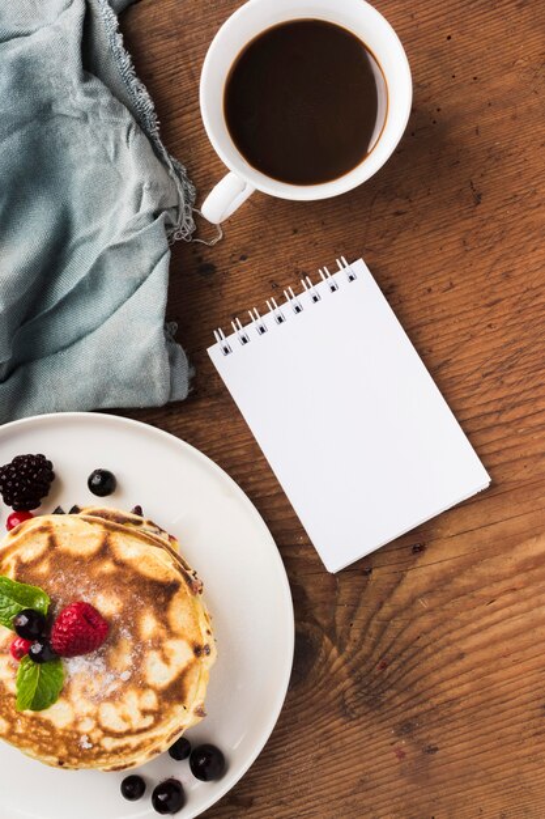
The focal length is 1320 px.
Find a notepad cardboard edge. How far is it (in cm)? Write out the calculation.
Position in the image: (407, 530)
Edges: (328, 571), (490, 483)
Span in the image = sqrt((490 - 328)^2 + (571 - 483)^2) = 184 px
Real span: about 7.9 cm
Depth = focal length * real span / span in the image = 1320 * 7.9 / 184 = 56.7 cm
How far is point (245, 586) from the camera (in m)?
0.565
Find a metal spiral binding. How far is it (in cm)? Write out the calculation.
Position in the image: (288, 302)
Edges: (220, 344), (350, 266)
Span in the image = sqrt((350 - 220)^2 + (344 - 266)^2) = 152 px
Real span: about 6.7 cm
Depth = focal length * real span / span in the image = 1320 * 6.7 / 152 = 58.2 cm
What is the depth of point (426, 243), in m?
0.577
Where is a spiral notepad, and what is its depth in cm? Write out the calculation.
Position in the image: (346, 414)
Edges: (271, 298), (409, 529)
Span in the image = sqrt((409 - 271)^2 + (529 - 298)^2) = 269 px
Real span: about 11.6 cm
Depth = focal length * real span / span in the image = 1320 * 11.6 / 269 = 56.9 cm
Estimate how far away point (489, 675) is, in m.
0.575
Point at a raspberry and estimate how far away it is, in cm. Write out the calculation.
Position in the image: (79, 631)
Edges: (52, 648), (101, 615)
Span in the image = sqrt((101 - 52)^2 + (648 - 615)^2) = 59 px
Real span: about 2.3 cm
Depth = focal length * real span / span in the image = 1320 * 2.3 / 59 = 51.5 cm
